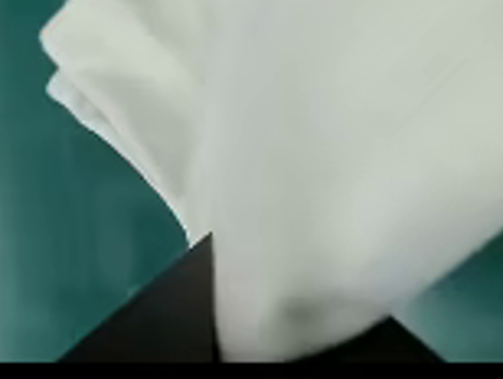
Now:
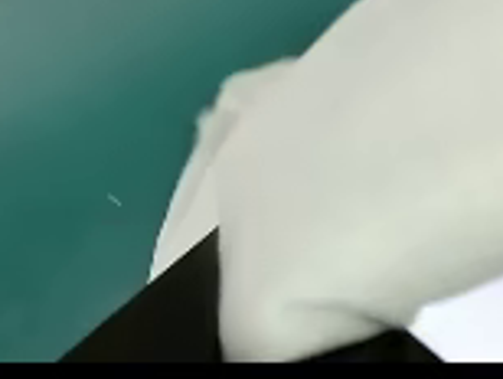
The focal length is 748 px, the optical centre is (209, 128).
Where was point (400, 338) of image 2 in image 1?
on the gripper
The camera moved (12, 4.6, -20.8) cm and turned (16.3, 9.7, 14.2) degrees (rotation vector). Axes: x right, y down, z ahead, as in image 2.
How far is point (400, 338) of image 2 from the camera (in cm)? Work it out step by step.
In image 1: it moves with the camera, so can't triangulate
Estimated depth ~ 11.0 cm
